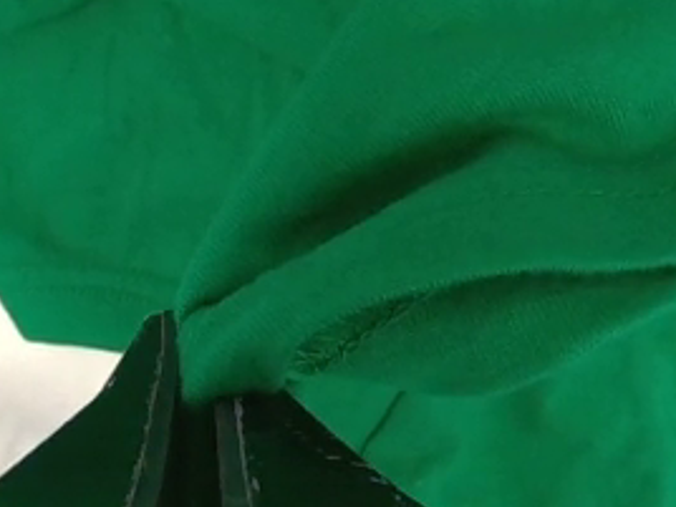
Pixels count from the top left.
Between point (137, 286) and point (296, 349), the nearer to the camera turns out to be point (296, 349).
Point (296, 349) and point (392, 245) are 2.2 cm apart.
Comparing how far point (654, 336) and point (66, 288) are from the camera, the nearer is point (654, 336).
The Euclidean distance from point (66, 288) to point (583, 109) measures 17.8 cm.
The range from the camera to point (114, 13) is 25.9 cm.
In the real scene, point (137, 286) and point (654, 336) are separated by 14.1 cm, point to point.
